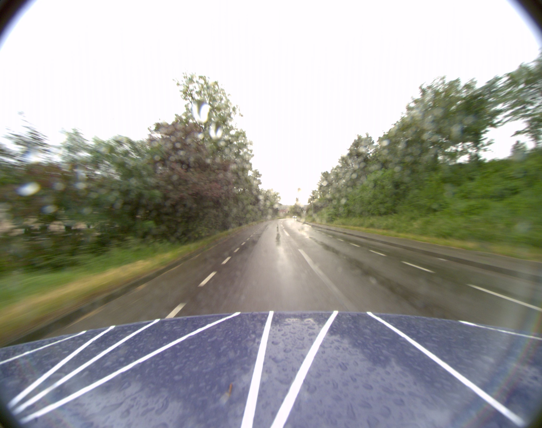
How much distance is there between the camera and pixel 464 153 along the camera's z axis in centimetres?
2046

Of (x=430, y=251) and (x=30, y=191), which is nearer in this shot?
(x=30, y=191)

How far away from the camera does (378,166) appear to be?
95.6 ft

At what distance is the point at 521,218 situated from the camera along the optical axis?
7051mm

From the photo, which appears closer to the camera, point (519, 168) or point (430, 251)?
point (430, 251)

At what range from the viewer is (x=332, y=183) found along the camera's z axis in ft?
123

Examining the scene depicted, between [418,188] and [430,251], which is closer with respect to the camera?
[430,251]

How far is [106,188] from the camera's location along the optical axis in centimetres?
608

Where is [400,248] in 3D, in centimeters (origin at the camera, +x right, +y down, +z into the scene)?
(554, 140, 819)

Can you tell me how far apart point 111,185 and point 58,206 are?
1.43 meters

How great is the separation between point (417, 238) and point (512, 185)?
510cm

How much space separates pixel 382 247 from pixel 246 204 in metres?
20.2

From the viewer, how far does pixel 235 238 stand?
13906 mm

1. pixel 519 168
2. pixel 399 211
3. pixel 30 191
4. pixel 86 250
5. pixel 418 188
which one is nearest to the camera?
pixel 30 191

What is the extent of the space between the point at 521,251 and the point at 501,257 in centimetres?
90

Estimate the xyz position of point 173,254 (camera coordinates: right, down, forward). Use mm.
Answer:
(-3752, 1447, 7259)

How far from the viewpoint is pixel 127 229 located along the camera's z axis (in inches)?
290

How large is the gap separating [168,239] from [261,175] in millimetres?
30795

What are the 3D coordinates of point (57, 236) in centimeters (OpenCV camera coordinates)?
(-667, 62, 591)

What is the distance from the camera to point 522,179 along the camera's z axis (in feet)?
30.6

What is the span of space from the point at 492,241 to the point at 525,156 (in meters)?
8.30

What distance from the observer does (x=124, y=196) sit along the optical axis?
687 centimetres

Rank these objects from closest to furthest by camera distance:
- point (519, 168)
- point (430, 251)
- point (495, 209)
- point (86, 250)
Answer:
point (86, 250) < point (430, 251) < point (495, 209) < point (519, 168)
